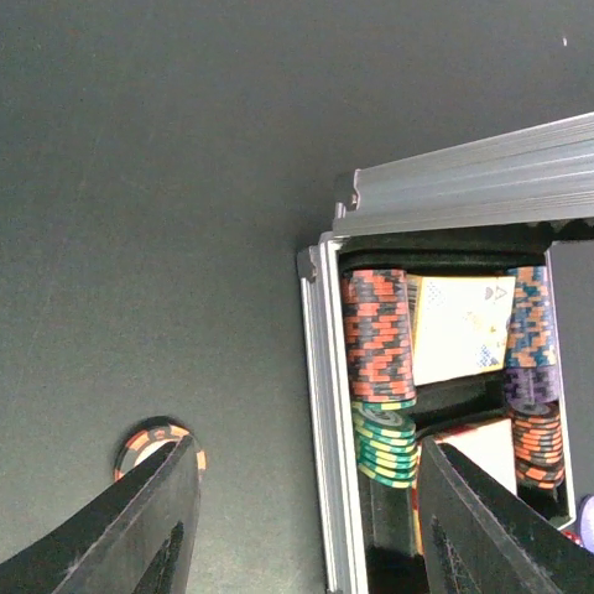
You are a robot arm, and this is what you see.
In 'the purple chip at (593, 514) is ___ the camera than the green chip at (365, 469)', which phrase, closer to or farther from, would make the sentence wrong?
closer to
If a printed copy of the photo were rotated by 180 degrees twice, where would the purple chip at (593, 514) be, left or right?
right
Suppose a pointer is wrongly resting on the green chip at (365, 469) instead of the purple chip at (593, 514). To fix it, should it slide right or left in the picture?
right
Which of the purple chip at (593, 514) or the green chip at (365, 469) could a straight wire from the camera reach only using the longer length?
the purple chip
